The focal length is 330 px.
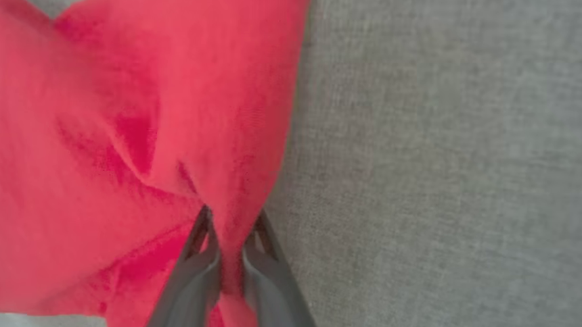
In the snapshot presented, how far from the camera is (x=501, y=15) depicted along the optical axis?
85 millimetres

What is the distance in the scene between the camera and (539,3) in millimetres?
83

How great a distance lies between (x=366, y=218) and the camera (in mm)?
100

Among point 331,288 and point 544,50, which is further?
point 331,288

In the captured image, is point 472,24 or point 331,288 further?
point 331,288

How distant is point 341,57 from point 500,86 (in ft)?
0.13

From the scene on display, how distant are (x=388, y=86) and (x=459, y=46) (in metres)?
0.02

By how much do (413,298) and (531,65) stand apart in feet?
0.22

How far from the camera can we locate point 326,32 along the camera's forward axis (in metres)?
0.10

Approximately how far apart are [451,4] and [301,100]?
0.04 m

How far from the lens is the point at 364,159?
0.10m

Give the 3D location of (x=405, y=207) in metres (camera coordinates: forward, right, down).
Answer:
(0.096, 0.031, 0.012)

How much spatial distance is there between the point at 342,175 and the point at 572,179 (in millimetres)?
52

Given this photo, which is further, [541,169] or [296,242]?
[296,242]

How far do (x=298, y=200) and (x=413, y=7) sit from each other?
0.199 feet

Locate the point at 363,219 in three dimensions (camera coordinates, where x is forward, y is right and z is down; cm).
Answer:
(10.0, 2.1, 1.6)

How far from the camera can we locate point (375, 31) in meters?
0.09

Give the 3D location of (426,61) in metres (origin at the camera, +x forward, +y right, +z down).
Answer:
(0.090, 0.034, -0.026)

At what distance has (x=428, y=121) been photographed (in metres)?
0.09

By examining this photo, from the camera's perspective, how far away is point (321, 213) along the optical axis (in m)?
0.10

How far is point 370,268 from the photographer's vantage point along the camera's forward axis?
0.10 metres
